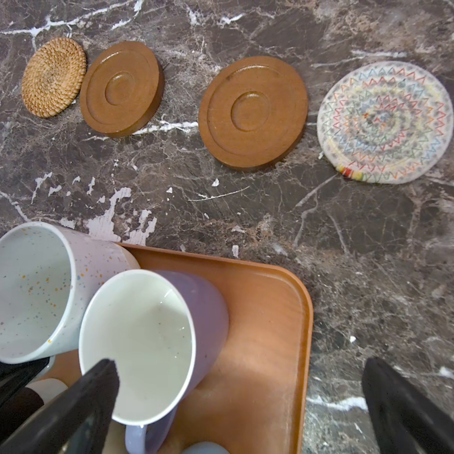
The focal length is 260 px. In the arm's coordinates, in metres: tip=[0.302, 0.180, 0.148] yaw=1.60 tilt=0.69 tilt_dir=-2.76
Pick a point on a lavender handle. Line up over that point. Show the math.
Lavender handle: at (143, 439)
Spot straight below the gripper: (277, 315)
Offset right in the picture ≈ -0.082 m
Offset up in the picture ≈ -0.066 m
Picture right, in the arm's axes = (cos(yaw), sin(yaw)) = (cos(1.60), sin(1.60)) = (-0.029, 1.000)
Picture up, in the arm's axes = (-sin(yaw), cos(yaw)) = (-1.000, -0.029)
Move = offset right × picture right + offset up × picture up = -0.082 × (-0.029, 1.000) + (-0.066) × (-1.000, -0.029) = (0.068, -0.080) m
Goal = tip + move = (0.302, 0.180) + (0.068, -0.080) = (0.370, 0.100) m
Distance to move = √(0.068² + (-0.080)²) = 0.105 m
Lined up to begin with (within 0.02 m)? 0.105 ≥ 0.02, so no
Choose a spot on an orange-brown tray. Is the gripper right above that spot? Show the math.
Orange-brown tray: at (244, 409)
Spot straight below the gripper: (277, 315)
Offset right in the picture ≈ -0.031 m
Offset up in the picture ≈ -0.074 m
Picture right, in the arm's axes = (cos(yaw), sin(yaw)) = (cos(1.60), sin(1.60)) = (-0.029, 1.000)
Picture up, in the arm's axes = (-sin(yaw), cos(yaw)) = (-1.000, -0.029)
Move = offset right × picture right + offset up × picture up = -0.031 × (-0.029, 1.000) + (-0.074) × (-1.000, -0.029) = (0.075, -0.029) m
Goal = tip + move = (0.302, 0.180) + (0.075, -0.029) = (0.377, 0.151) m
Distance to move = √(0.075² + (-0.029)²) = 0.080 m
Lined up (within 0.02 m)? 0.080 ≥ 0.02, so no
